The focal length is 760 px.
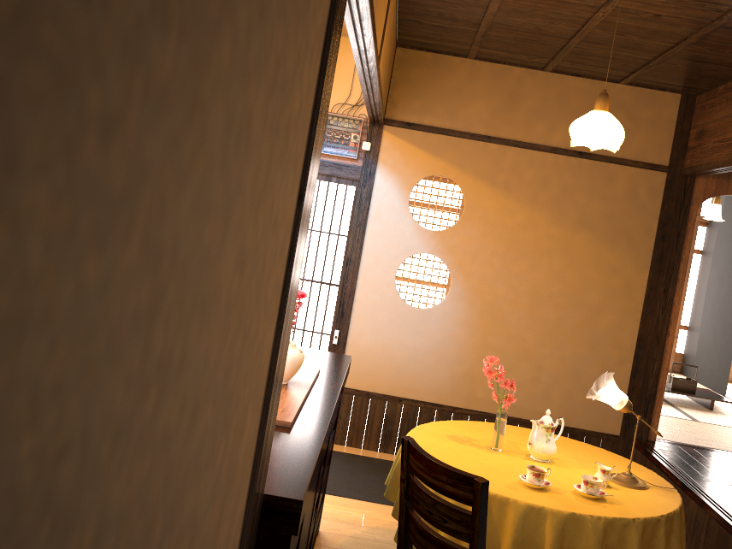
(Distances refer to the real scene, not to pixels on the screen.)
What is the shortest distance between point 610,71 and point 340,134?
200cm

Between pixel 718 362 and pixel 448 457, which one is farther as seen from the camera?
pixel 718 362

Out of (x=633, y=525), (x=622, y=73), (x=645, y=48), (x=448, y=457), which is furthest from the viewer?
(x=622, y=73)

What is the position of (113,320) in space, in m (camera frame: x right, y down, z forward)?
(-0.22, 0.04, 0.67)

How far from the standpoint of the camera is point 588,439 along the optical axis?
5731mm

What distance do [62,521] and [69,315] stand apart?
188 mm

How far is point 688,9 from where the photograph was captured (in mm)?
3788

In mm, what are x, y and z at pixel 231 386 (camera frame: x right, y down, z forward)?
(-231, 193, 1315)

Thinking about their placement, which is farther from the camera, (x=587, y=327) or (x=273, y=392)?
(x=587, y=327)

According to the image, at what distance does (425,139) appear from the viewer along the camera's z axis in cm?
564

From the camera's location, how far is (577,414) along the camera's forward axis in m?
5.73

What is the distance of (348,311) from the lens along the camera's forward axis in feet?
18.8

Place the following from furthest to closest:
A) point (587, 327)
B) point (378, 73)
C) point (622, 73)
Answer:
point (587, 327)
point (622, 73)
point (378, 73)

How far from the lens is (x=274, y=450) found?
2335mm

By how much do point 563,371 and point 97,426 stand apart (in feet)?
17.6

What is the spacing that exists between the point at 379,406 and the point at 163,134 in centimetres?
519

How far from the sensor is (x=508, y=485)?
328 cm

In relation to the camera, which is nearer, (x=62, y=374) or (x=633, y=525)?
(x=62, y=374)

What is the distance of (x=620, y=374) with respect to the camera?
570 centimetres

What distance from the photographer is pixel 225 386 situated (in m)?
1.26

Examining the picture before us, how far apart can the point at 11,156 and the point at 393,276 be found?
528 centimetres

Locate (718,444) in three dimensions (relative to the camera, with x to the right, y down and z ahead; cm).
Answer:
(279, 134, 601)

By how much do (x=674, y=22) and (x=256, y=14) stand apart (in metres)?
3.67
